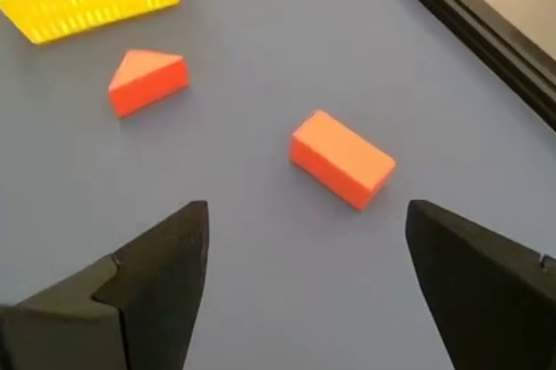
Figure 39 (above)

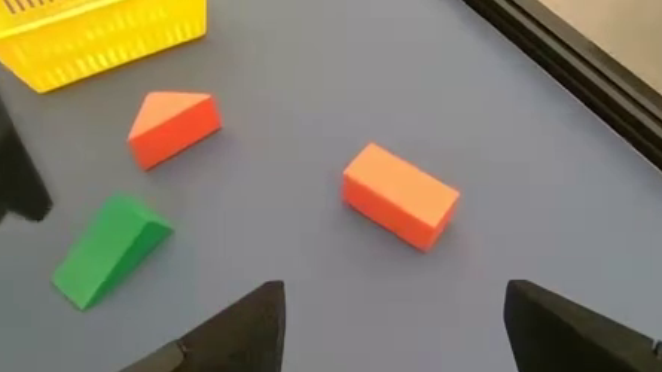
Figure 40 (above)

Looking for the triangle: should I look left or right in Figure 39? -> left
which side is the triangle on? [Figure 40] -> left
